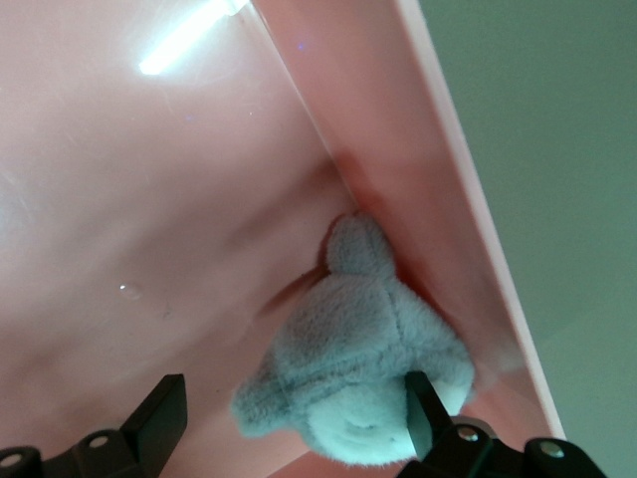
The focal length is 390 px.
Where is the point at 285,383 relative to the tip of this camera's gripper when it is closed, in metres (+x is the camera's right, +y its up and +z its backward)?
(-0.003, 0.005, 0.016)

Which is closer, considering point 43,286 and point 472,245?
point 472,245

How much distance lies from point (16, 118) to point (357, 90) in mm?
125

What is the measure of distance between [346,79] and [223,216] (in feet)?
0.280

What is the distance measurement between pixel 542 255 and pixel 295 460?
19.5 cm

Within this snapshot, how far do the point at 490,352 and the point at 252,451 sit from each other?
0.157 m

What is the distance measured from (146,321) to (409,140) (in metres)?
0.147

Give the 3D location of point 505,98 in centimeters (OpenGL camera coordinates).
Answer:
(8.9, 6.8, -18.4)

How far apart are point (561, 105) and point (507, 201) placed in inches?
2.12

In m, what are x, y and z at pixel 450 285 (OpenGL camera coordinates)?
(0.047, -0.016, -0.138)

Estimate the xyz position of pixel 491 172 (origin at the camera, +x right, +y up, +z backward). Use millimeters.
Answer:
(88, 35, -197)

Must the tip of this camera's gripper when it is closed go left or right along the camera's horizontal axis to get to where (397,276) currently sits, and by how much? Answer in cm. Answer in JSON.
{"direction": "right", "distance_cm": 4.6}

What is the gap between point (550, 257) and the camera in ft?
0.747

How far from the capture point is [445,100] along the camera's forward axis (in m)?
0.078

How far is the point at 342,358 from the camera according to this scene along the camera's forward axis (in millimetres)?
139

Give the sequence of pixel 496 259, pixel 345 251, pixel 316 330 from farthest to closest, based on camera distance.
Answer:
pixel 345 251 → pixel 316 330 → pixel 496 259

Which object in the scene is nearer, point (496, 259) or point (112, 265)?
point (496, 259)

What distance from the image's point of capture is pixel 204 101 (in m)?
0.153

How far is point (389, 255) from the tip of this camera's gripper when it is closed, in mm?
68

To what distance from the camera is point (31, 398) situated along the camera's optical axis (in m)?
0.182

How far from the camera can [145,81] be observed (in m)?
0.145

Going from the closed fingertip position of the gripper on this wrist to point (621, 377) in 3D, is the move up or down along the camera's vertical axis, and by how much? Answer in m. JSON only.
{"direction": "down", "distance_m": 0.044}

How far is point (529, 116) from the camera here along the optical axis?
0.190 m

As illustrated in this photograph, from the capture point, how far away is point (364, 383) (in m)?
0.136

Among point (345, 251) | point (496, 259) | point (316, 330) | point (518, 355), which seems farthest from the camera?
point (345, 251)

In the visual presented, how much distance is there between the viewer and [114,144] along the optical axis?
0.150m

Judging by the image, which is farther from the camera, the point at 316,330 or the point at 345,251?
the point at 345,251
